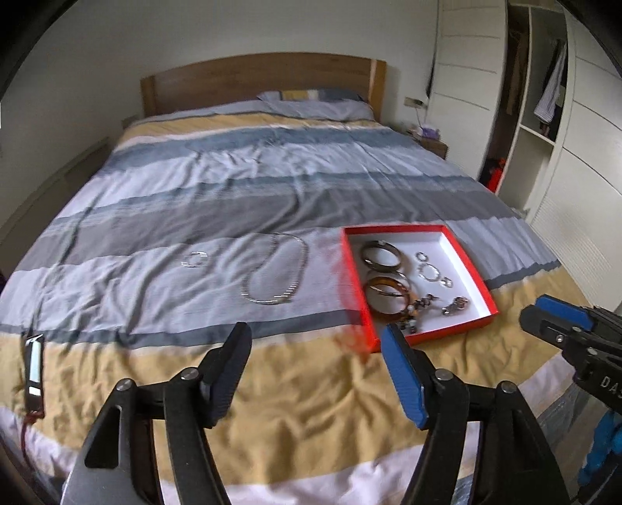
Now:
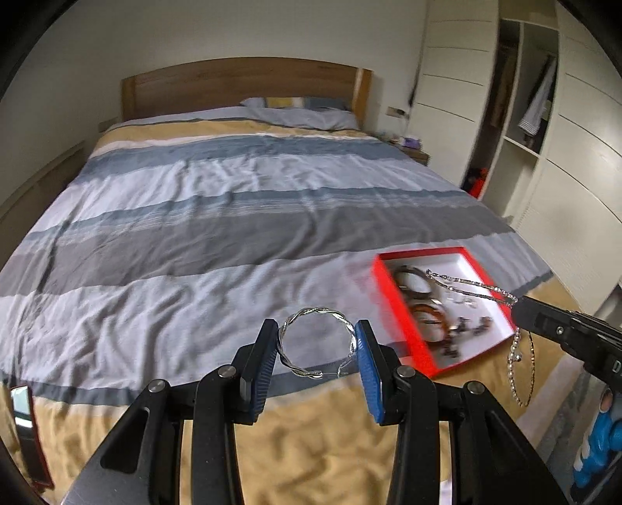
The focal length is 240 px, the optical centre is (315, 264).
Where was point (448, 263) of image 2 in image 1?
[428, 241]
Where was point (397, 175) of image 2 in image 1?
[399, 161]
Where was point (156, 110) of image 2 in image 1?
[176, 107]
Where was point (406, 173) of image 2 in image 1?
[410, 159]
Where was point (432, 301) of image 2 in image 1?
[399, 275]
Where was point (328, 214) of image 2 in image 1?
[314, 195]
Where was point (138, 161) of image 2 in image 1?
[156, 154]
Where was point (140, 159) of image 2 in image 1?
[158, 153]
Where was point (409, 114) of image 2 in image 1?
[427, 104]
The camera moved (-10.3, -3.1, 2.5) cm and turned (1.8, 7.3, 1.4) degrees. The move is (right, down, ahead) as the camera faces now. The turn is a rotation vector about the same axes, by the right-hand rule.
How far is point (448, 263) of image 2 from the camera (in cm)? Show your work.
Same point in image 1: (428, 241)
Lens distortion: too large to triangulate
Estimated depth ≈ 42.7 cm
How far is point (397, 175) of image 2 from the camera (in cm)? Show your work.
Same point in image 1: (399, 161)
Lens distortion: too large to triangulate
Estimated depth ≈ 79.6 cm
